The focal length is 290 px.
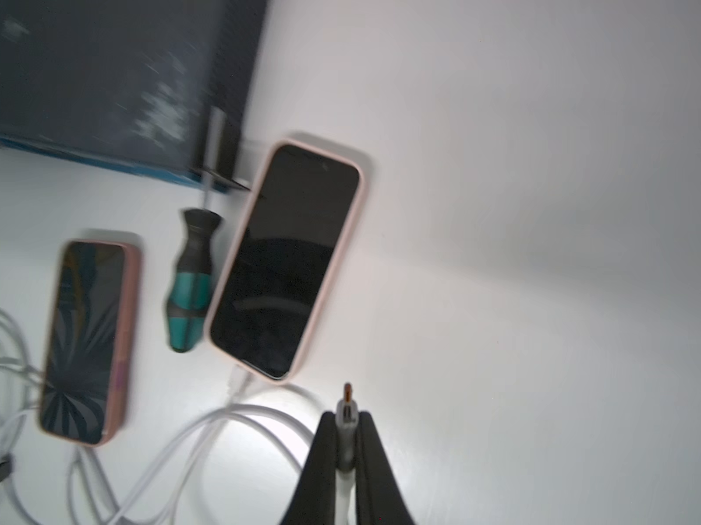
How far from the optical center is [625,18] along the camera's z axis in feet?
0.580

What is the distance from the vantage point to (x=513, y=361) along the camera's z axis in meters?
0.180

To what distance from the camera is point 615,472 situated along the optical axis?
16.7cm

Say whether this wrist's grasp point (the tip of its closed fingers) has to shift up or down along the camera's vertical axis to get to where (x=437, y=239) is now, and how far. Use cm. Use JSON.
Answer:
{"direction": "up", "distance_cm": 6.3}

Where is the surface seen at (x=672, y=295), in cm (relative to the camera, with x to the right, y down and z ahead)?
(17.6, 1.7, 16.5)

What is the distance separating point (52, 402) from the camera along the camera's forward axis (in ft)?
0.780

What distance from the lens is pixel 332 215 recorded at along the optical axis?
198 mm

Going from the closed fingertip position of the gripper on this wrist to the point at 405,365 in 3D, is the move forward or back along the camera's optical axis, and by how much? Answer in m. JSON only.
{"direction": "forward", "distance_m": 0.097}

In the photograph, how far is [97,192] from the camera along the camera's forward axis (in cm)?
25.6

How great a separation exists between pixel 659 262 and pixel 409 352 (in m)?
0.146

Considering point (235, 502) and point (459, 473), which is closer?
point (459, 473)

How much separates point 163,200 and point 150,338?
4.18 inches

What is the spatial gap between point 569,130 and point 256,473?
29.6 centimetres

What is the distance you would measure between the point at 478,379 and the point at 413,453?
0.196 feet

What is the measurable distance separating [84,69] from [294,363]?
0.248 m

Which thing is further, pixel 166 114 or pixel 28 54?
pixel 28 54

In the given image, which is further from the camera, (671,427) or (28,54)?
(28,54)

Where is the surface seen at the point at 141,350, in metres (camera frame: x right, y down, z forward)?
(-0.171, 0.067, 0.238)

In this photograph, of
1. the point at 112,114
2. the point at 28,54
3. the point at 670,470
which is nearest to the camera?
the point at 670,470

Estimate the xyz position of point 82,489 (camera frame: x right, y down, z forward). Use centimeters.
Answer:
(-22.4, 17.7, 24.4)

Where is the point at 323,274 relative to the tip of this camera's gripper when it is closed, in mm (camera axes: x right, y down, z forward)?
(-17, -42, 101)

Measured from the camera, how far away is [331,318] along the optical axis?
205mm

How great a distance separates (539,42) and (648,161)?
0.093m

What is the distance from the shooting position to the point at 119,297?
0.759 feet

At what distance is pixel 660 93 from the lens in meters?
0.171

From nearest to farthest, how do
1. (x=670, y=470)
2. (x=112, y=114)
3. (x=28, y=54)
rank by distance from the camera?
(x=670, y=470)
(x=112, y=114)
(x=28, y=54)

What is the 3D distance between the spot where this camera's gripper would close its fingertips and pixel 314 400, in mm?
118
